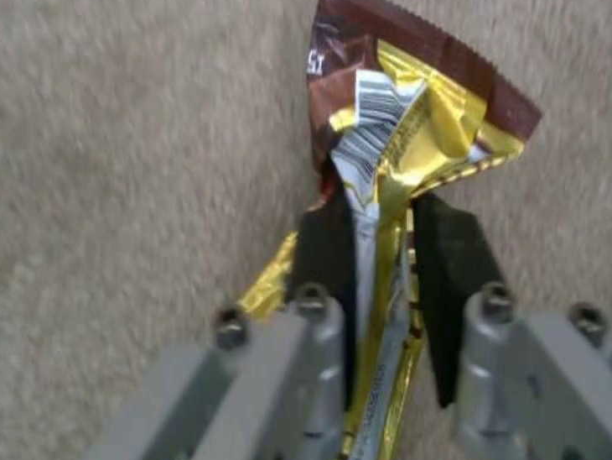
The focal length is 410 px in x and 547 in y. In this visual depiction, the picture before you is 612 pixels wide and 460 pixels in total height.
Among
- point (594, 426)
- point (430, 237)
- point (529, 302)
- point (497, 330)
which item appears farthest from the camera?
point (529, 302)

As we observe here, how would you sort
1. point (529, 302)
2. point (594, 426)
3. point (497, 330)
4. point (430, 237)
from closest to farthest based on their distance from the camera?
point (594, 426) < point (497, 330) < point (430, 237) < point (529, 302)

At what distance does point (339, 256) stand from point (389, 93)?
38 millimetres

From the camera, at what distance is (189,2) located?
14.6cm

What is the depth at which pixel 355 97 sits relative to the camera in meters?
0.11

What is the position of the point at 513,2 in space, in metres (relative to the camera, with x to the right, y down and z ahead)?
(0.077, -0.064, 0.143)

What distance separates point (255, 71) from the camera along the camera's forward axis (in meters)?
0.14

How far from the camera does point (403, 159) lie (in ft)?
0.37

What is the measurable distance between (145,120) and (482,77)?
0.354 ft

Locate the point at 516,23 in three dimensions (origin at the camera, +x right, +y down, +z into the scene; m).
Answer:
(0.078, -0.058, 0.142)

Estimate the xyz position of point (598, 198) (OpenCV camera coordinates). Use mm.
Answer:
(107, -8, 139)

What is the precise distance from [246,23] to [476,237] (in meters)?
0.10

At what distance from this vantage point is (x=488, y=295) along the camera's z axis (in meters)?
0.08

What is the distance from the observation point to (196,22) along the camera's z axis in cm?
14.6

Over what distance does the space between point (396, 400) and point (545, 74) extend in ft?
0.34

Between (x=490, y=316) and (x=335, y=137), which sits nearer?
(x=490, y=316)

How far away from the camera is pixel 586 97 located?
0.464 feet

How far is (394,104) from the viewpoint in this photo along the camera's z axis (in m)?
0.11

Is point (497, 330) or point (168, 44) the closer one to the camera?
point (497, 330)

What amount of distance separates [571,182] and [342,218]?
0.300 ft

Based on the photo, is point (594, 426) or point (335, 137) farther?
point (335, 137)

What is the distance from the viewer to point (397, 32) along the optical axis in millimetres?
111
